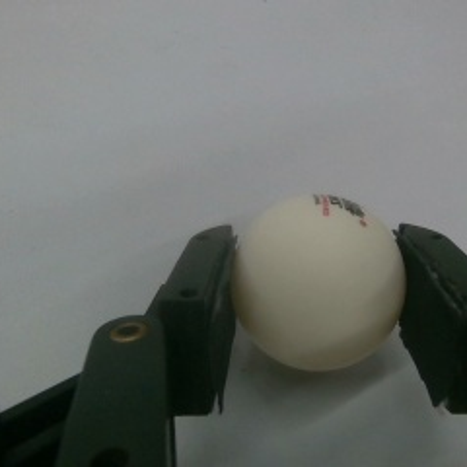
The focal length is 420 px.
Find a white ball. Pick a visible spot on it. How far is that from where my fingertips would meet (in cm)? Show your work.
Where the fingertips would meet: pixel (313, 257), depth ≈ 11.2 cm
White ball: pixel (318, 277), depth ≈ 7.2 cm
Forward = object depth − fingertip depth = 7.2 − 11.2 = -4.0 cm
Right of the fingertips ≈ -0.3 cm
Down from the fingertips ≈ 0.1 cm
Distance = √(forward² + right² + down²) = √((-4.0)² + (-0.3)² + 0.1²) = 4.0 cm
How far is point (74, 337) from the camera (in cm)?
10.6
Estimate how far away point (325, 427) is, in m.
0.10
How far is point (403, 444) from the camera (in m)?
0.10
